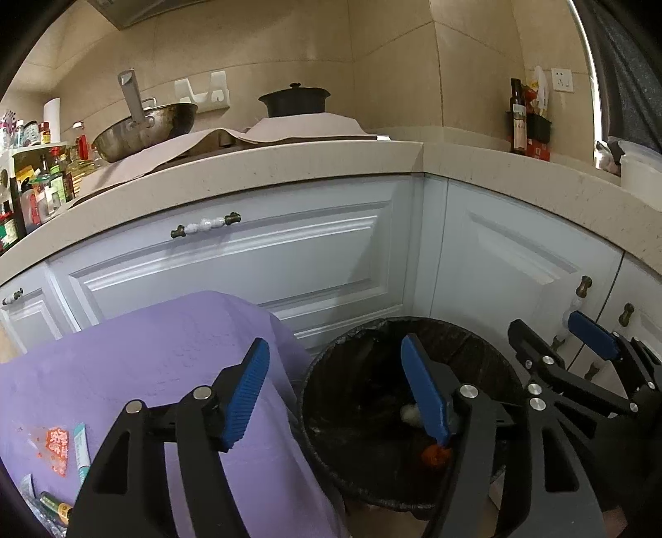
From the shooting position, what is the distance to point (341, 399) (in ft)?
1.136

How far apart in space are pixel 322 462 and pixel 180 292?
37.2 centimetres

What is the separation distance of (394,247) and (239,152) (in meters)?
0.353

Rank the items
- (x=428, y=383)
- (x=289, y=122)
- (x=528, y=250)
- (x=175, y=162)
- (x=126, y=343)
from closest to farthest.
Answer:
(x=428, y=383) < (x=126, y=343) < (x=528, y=250) < (x=175, y=162) < (x=289, y=122)

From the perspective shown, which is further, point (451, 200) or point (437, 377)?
point (451, 200)

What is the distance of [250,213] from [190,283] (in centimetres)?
16.8

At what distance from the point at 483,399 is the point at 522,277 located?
331 mm

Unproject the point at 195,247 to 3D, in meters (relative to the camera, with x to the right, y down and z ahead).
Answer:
(-0.234, -0.051, 0.379)

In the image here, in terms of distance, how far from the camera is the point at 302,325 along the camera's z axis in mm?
532

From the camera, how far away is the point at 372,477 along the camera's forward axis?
0.250 m

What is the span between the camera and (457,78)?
428 mm

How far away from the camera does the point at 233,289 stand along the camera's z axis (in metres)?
0.438

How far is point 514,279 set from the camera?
12.60 inches

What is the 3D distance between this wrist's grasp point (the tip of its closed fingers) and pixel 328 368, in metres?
0.204

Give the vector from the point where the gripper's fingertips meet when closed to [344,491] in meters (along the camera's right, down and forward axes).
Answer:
(0.009, 0.152, 0.033)

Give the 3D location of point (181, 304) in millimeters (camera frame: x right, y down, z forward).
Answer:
(-207, 35, 295)

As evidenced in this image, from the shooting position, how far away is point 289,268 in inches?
18.09

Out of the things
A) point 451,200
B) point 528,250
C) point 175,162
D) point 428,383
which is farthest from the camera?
point 451,200

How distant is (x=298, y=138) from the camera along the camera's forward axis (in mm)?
376

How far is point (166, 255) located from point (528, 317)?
0.593 meters

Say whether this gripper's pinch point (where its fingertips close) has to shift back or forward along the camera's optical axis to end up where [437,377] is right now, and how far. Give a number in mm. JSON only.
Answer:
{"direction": "back", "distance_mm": 45}

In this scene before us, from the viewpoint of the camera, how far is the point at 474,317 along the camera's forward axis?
1.381 feet

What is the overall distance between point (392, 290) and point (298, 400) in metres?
0.388

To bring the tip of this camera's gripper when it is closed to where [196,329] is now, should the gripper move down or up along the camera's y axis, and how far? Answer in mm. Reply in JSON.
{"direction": "down", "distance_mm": 23}

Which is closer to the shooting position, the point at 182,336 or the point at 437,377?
the point at 437,377

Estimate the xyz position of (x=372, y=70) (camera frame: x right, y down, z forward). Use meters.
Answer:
(0.129, -0.712, 0.645)
